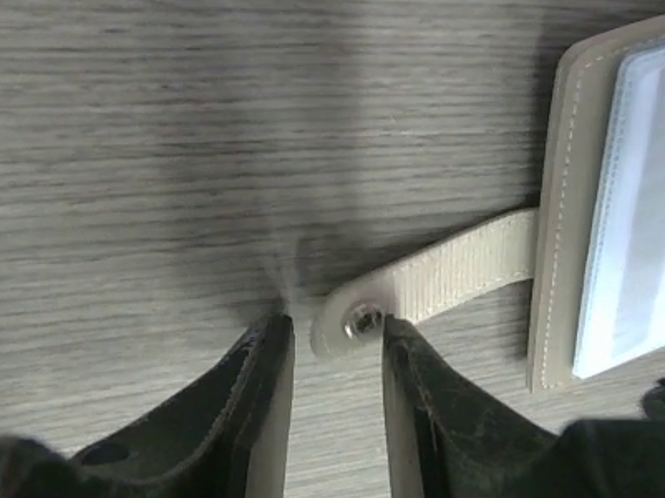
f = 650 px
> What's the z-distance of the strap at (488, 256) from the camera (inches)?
6.1 in
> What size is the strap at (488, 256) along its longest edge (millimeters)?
58 mm
